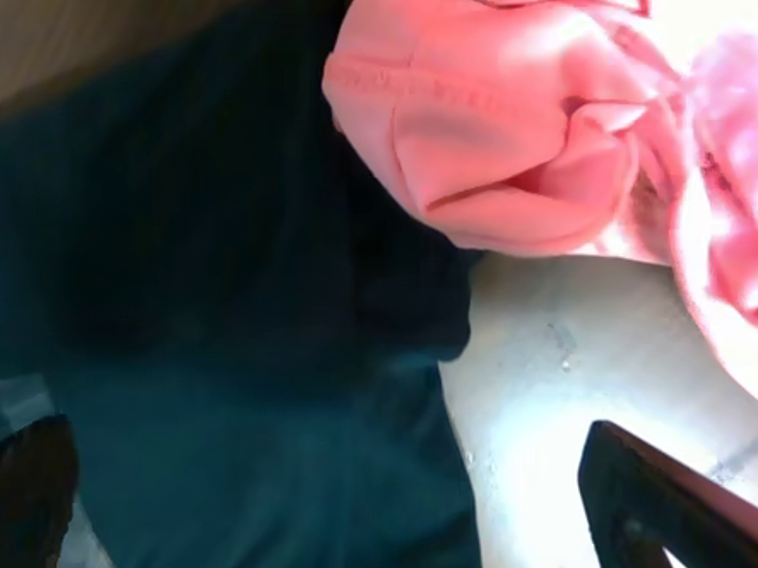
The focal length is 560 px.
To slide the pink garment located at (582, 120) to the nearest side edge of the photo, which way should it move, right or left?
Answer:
Right.
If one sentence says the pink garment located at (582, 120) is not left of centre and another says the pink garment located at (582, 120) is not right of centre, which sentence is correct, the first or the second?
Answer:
The first.
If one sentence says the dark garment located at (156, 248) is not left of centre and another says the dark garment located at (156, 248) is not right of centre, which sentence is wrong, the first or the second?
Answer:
The first.
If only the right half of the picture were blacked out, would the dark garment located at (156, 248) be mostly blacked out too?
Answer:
No.
